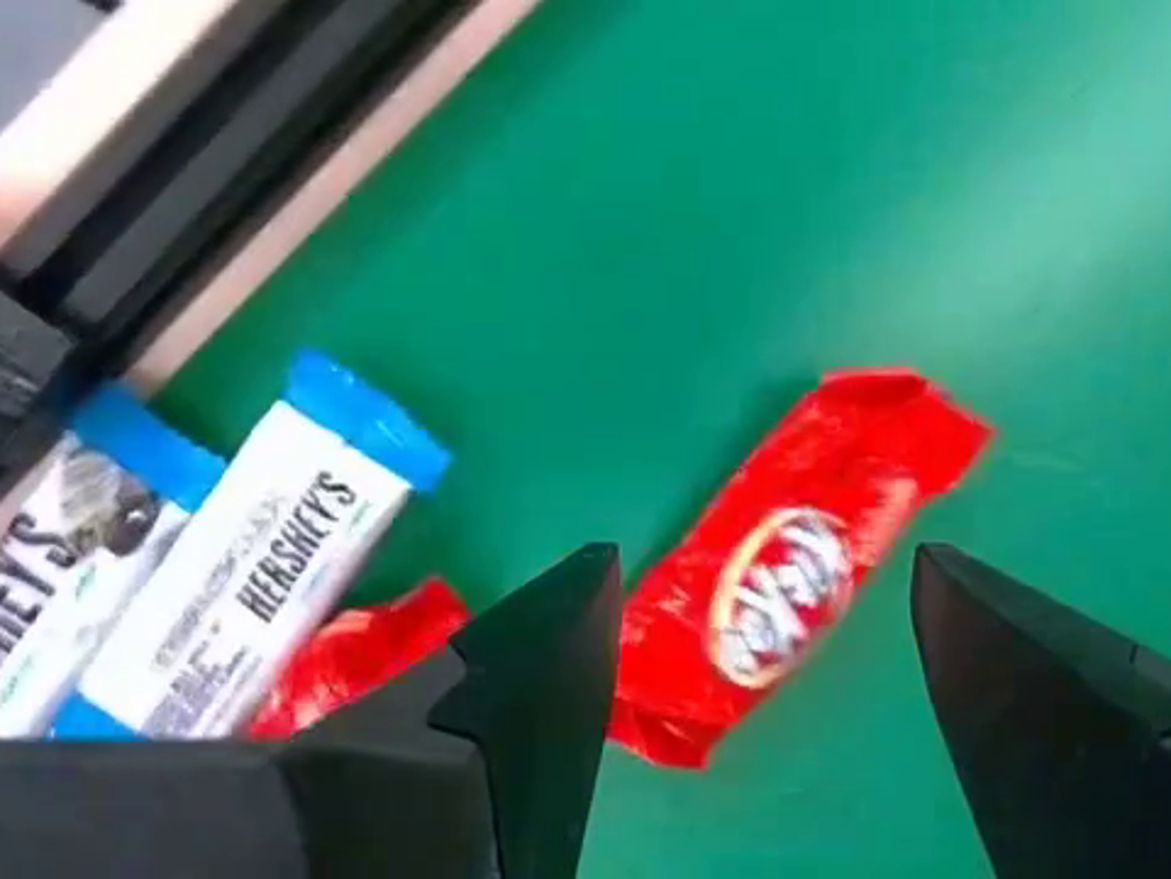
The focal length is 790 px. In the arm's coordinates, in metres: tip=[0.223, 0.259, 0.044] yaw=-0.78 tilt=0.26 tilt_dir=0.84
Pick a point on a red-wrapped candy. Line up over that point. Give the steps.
Red-wrapped candy: pixel (789, 562)
Where the gripper would land: (764, 537)
Gap right in the picture: about 0.004 m
Gap up in the picture: about -0.005 m
Picture right, in the arm's axes = (cos(yaw), sin(yaw)) = (cos(-0.78), sin(-0.78)) = (0.711, -0.703)
Picture up, in the arm's axes = (-sin(yaw), cos(yaw)) = (0.703, 0.711)
Move = gap right * picture right + gap up * picture up = 0.004 * (0.711, -0.703) + (-0.005) * (0.703, 0.711) = (-0.001, -0.006) m
Target = tip + move = (0.223, 0.259) + (-0.001, -0.006) = (0.222, 0.253) m
Length of the move = sqrt((-0.001)^2 + (-0.006)^2) = 0.006 m
Lined up to begin with (within 0.02 m)? 0.006 < 0.02, so yes
